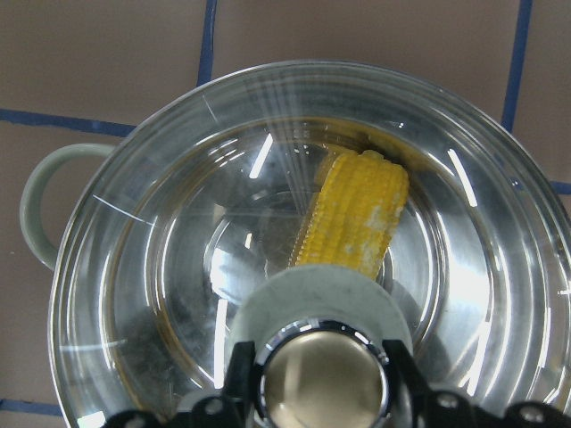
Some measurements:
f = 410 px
| the surface at (x=179, y=12) z-depth | 12 inches |
| corn position in the image | (x=357, y=214) |
| depth at the surface at (x=194, y=102) | 8 inches |
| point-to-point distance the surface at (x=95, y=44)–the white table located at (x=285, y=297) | can't see any white table |
